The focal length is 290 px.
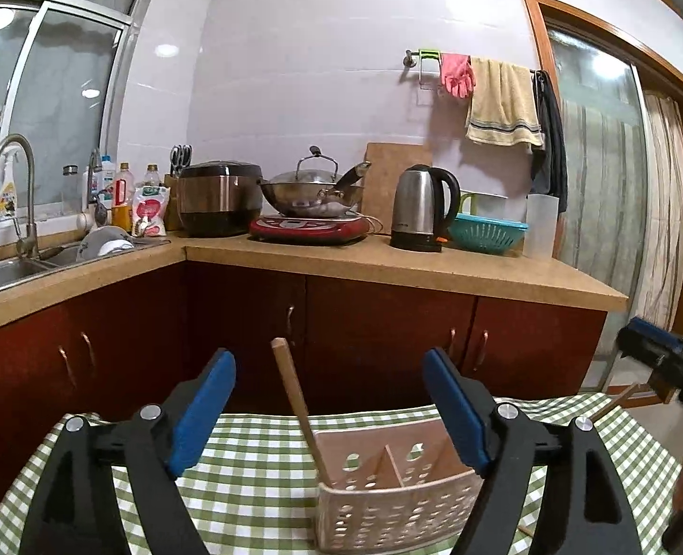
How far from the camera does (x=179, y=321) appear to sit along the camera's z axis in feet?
2.325

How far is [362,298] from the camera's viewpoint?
615 mm

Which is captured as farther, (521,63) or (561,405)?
(521,63)

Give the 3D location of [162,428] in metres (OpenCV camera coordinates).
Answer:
(-0.051, 0.043, 0.064)

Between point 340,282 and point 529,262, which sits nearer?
point 340,282

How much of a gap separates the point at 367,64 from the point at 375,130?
30.9cm

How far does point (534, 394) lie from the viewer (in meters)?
0.566

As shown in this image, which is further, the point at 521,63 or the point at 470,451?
the point at 521,63

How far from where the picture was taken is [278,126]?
1131 millimetres

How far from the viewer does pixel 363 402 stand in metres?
0.673

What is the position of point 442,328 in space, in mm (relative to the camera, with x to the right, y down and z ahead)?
(214, 108, 589)

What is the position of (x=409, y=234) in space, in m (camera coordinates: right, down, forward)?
(0.179, -0.113, 0.757)

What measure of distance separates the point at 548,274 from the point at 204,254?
87.3cm

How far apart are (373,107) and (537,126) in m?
0.648

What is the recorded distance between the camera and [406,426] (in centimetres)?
21.1

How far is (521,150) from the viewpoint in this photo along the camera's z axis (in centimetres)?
91.0

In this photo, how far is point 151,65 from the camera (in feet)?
2.873

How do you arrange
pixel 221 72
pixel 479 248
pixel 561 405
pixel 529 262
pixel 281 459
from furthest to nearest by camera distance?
pixel 221 72
pixel 479 248
pixel 529 262
pixel 561 405
pixel 281 459

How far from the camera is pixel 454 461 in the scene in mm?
212

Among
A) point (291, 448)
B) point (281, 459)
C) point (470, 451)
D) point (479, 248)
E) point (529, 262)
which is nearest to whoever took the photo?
point (470, 451)

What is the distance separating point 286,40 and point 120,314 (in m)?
1.312

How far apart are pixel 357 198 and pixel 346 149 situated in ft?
1.134

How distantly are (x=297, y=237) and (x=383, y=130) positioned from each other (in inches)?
24.69
